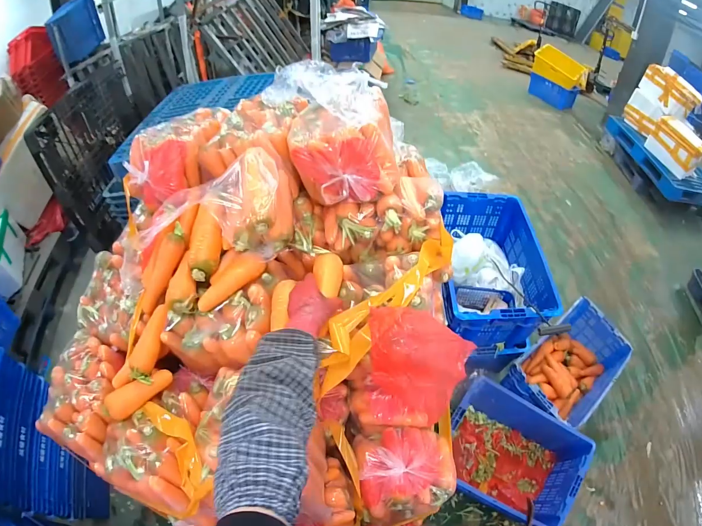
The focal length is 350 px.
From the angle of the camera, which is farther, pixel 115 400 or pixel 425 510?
pixel 425 510

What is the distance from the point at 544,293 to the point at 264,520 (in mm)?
1234

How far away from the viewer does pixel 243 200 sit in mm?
649

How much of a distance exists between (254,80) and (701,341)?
3.90 m

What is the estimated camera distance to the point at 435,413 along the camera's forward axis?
0.69 metres

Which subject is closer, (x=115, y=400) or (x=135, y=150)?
(x=115, y=400)

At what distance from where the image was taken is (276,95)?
34.87 inches

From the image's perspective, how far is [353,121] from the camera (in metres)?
0.75

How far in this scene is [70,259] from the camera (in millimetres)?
2223

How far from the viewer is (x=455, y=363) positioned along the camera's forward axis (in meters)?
0.66

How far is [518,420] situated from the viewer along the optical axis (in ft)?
3.94

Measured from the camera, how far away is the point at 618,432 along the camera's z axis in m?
1.23

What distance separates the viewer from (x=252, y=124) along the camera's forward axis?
88.9 cm

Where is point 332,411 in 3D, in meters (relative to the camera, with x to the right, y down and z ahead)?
(-0.049, 0.353, 0.766)

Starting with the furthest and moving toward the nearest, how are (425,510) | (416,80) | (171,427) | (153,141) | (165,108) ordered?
(416,80)
(165,108)
(153,141)
(425,510)
(171,427)

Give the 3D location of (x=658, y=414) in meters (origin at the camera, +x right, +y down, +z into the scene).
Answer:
(1.772, 0.869, 1.247)

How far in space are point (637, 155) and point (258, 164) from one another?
3.64m

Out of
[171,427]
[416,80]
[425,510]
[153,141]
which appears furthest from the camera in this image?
[416,80]

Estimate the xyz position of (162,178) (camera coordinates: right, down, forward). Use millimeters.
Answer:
(-526, -238, 834)

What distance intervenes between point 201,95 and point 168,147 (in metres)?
1.68

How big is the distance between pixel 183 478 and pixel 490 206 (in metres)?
1.44

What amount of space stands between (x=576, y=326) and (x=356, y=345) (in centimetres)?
142.0

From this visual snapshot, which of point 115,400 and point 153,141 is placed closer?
point 115,400
